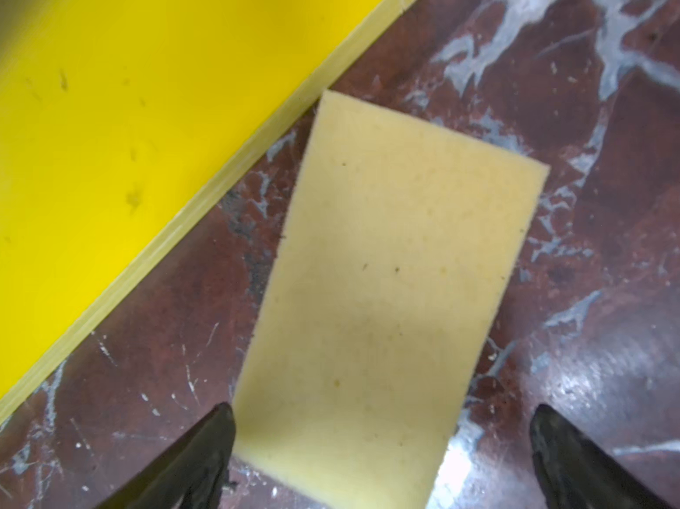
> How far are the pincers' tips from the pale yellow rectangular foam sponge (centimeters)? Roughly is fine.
About 6 cm
